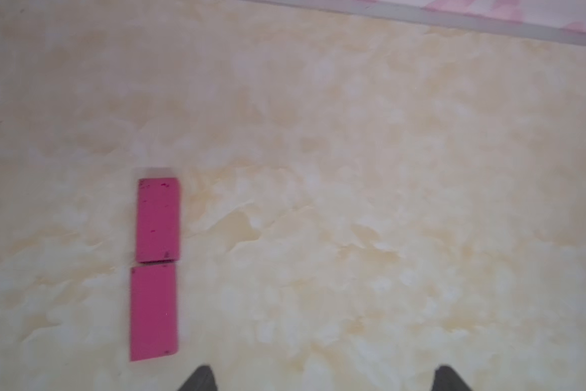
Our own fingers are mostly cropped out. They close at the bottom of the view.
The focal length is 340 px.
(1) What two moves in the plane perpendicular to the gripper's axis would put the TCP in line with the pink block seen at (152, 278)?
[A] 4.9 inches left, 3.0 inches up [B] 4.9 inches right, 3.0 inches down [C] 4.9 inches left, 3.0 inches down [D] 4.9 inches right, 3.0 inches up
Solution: C
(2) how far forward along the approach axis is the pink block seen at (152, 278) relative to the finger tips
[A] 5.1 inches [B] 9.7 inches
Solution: A
